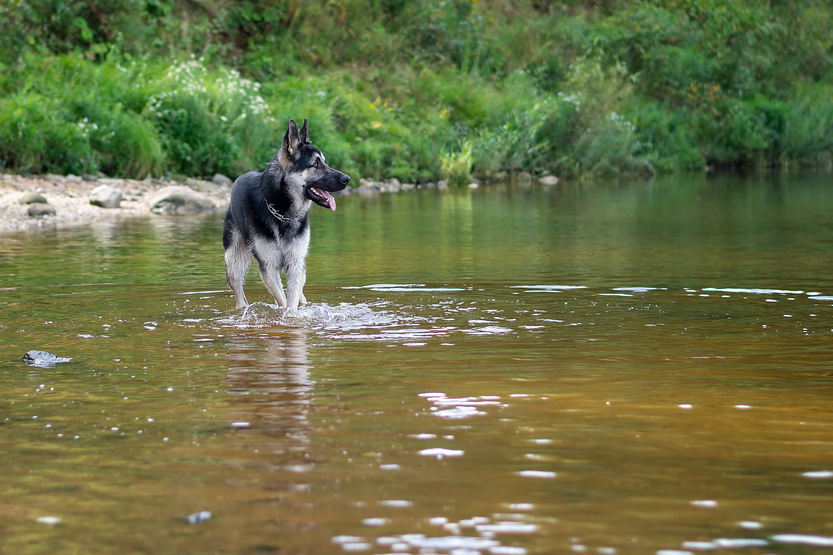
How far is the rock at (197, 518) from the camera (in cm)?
344.5
